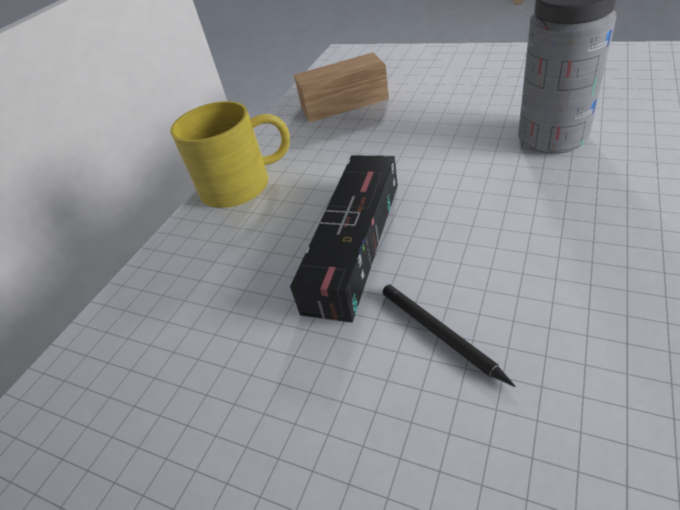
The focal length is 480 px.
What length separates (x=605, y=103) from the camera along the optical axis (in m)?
0.560

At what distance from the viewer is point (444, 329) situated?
0.358 metres

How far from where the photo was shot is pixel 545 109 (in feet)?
1.552

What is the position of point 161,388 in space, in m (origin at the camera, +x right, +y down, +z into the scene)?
(-0.139, 0.103, 0.375)

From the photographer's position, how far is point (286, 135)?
53.3cm

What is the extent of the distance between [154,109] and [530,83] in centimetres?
63.8

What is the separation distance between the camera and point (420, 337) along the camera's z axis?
36.9cm

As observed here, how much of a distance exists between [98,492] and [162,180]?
2.162 feet

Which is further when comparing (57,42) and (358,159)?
(57,42)

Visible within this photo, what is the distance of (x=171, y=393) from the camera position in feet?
1.212

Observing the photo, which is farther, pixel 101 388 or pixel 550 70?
pixel 550 70

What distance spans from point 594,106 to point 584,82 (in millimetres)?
40

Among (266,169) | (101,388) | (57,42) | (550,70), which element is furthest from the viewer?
(57,42)

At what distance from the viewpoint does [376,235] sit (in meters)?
0.438

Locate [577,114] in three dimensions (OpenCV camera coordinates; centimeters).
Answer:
(23.1, -13.7, 46.9)

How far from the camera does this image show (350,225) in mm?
418

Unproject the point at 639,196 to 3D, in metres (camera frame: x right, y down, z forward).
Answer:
(0.274, -0.053, 0.441)

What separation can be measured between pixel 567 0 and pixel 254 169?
334 millimetres

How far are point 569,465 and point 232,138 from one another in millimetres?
398

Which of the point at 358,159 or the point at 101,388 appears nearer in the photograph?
the point at 101,388

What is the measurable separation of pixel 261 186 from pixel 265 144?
0.339ft

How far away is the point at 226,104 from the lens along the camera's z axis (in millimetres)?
531

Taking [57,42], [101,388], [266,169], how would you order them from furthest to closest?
1. [57,42]
2. [266,169]
3. [101,388]
